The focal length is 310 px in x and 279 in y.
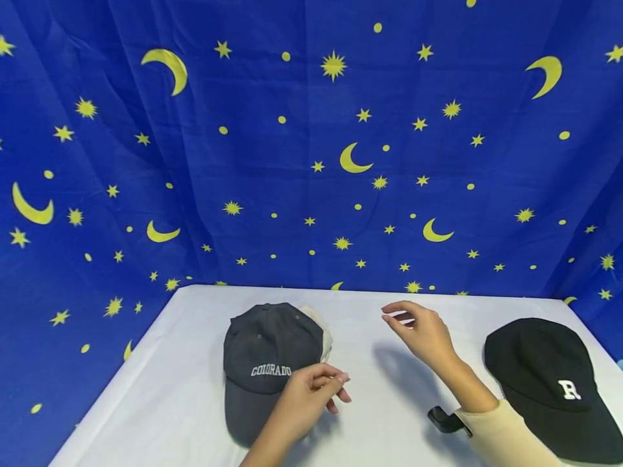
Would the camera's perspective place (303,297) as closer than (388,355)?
No

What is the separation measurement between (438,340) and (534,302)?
1.453 feet

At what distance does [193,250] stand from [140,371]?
0.29 metres

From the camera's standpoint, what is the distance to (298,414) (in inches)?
16.04

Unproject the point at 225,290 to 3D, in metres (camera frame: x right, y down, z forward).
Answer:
(-0.222, 0.167, 0.822)

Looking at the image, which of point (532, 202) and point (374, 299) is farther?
point (374, 299)

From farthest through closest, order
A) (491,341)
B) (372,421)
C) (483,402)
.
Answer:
1. (491,341)
2. (372,421)
3. (483,402)

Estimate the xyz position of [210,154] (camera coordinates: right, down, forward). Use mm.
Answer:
(-192, -168, 603)

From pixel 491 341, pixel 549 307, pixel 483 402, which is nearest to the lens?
pixel 483 402

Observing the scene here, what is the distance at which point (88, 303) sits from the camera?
1.719 ft

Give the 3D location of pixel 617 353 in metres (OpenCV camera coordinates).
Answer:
(0.641, 0.281, 0.599)

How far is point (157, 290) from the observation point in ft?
2.46

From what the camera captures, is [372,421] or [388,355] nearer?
[372,421]

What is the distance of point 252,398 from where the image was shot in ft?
1.72

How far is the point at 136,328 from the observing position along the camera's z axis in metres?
0.67

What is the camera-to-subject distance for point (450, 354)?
46.0 cm

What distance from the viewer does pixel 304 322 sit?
22.76 inches

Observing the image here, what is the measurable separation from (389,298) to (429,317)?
0.31 m

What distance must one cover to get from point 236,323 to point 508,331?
1.763 ft

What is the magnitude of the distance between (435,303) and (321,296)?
0.946 ft

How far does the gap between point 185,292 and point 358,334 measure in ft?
1.49

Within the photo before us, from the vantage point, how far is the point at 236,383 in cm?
55.0

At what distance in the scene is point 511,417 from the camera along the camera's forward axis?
392mm
